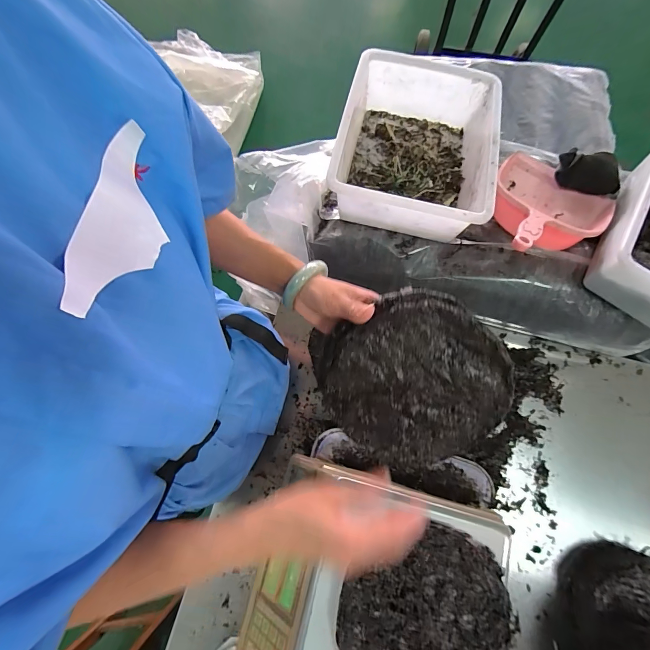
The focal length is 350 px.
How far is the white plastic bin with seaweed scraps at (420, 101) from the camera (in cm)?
65.8
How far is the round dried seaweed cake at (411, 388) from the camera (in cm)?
39.0
